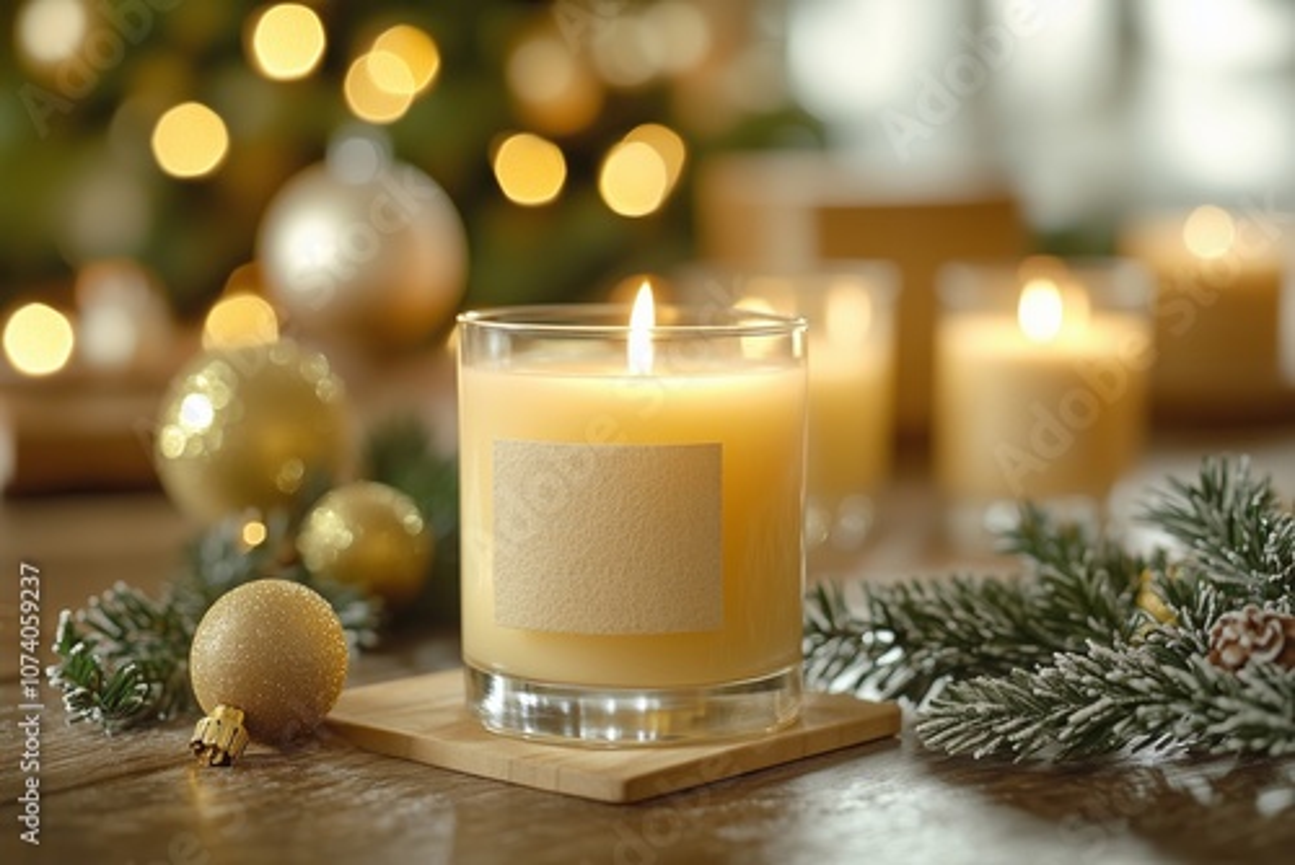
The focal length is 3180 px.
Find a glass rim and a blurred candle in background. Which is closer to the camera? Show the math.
Glass rim: pixel (620, 319), depth ≈ 77.2 cm
Blurred candle in background: pixel (830, 384), depth ≈ 110.1 cm
Comparison: 77.2 < 110.1
Answer: glass rim
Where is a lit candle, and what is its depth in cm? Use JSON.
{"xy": [630, 519], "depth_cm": 70.9}
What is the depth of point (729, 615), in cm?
71.6
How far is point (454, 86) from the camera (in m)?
1.582
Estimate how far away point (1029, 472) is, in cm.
109.7
